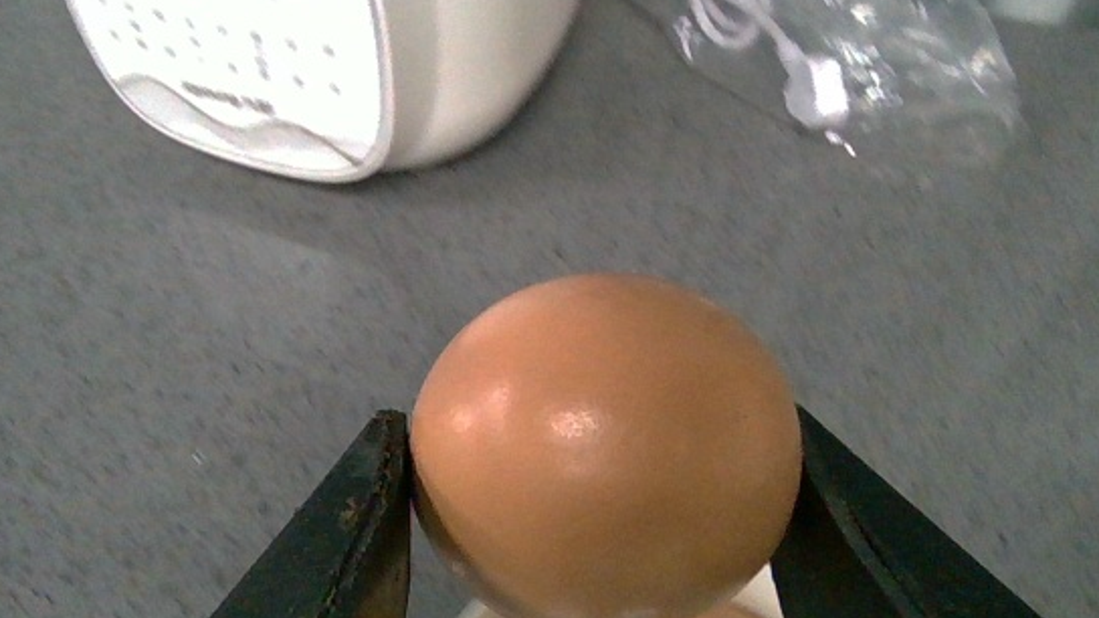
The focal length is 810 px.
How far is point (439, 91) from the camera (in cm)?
32.1
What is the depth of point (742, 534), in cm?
7.8
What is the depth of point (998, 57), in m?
0.379
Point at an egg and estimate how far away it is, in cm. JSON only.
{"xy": [605, 429], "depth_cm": 7.8}
